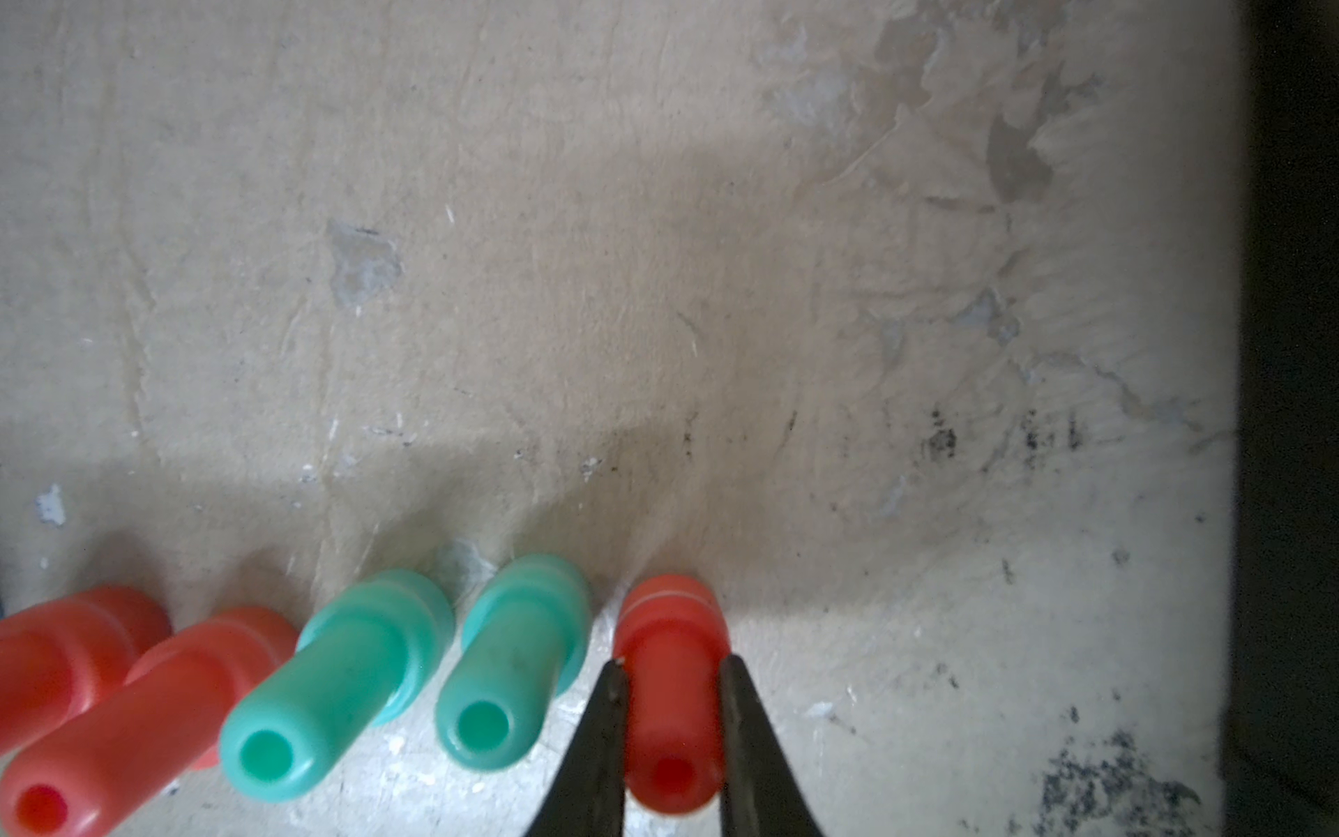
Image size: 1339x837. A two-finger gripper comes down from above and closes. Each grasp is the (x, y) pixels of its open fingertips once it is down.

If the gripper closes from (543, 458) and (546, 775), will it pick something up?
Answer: Yes

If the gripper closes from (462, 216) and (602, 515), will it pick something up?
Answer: No

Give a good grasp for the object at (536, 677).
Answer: [[520, 510], [554, 724]]

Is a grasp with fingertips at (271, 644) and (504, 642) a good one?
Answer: No

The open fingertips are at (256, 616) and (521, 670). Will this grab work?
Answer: No

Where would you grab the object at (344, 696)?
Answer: [[363, 474], [397, 805]]

